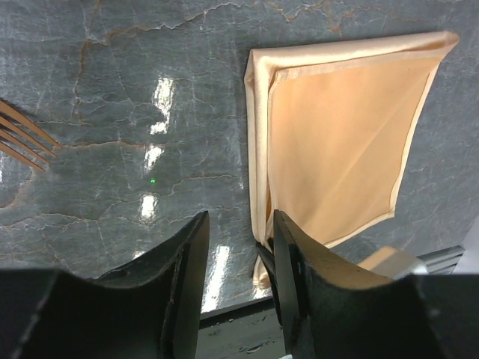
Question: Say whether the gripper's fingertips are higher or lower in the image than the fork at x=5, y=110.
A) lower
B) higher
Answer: A

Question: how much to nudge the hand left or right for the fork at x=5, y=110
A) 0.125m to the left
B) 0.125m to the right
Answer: A

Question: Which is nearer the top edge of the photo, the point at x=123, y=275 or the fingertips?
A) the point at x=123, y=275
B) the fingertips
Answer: B

